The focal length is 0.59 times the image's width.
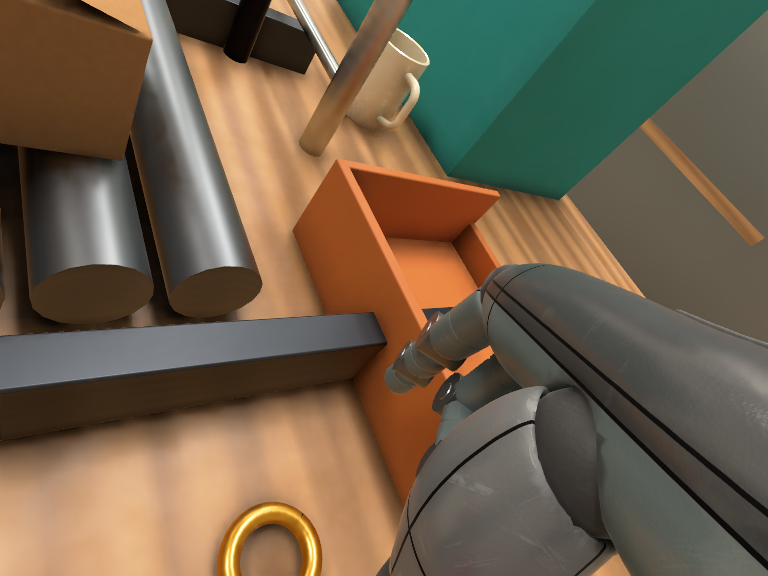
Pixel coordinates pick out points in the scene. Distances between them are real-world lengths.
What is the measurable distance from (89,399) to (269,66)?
50.0 cm

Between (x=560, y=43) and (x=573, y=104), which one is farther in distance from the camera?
(x=573, y=104)

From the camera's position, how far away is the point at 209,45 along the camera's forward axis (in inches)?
21.54

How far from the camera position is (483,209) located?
20.67 inches

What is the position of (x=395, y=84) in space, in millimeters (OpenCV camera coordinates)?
(14, -256, 587)

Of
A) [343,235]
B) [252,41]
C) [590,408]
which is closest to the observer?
[590,408]

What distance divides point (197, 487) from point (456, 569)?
0.723ft

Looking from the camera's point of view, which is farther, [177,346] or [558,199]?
[558,199]

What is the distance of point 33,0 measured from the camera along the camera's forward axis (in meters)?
0.208

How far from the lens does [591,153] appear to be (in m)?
0.805

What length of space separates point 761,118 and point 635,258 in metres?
0.481

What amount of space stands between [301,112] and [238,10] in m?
0.124

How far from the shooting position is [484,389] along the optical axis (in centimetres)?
17.3

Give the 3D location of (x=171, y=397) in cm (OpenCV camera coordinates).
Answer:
(-12.0, 6.2, 26.3)

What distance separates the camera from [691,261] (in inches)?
54.20

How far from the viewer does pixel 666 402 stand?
0.068 m

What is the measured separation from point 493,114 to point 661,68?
27.6 centimetres

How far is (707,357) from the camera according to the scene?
0.071 meters

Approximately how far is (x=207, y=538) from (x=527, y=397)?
9.11 inches

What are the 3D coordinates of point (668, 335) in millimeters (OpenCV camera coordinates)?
(48, 8, 79)

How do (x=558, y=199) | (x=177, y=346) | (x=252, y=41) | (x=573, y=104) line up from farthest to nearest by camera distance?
(x=558, y=199) → (x=573, y=104) → (x=252, y=41) → (x=177, y=346)

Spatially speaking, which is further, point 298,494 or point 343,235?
point 343,235

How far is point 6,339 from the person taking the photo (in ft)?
0.671
